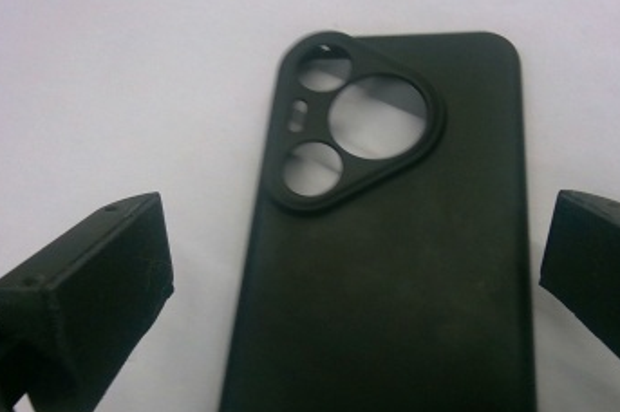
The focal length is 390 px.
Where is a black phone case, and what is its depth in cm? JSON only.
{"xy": [389, 270], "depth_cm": 10.4}
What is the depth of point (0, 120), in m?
0.162
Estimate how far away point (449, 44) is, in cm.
12.4
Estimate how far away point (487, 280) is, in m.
0.099
